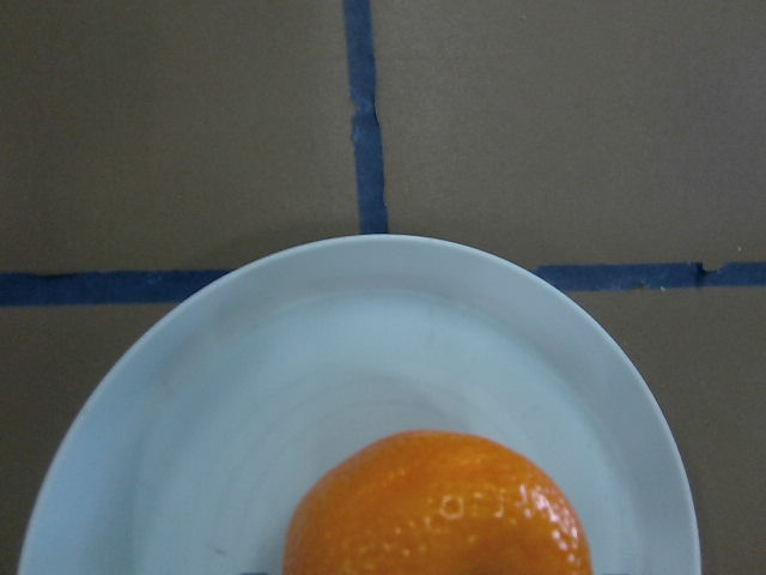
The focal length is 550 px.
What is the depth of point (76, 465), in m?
0.139
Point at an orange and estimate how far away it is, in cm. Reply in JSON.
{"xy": [426, 502], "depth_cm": 13.9}
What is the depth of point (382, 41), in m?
0.195
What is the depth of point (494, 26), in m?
0.206
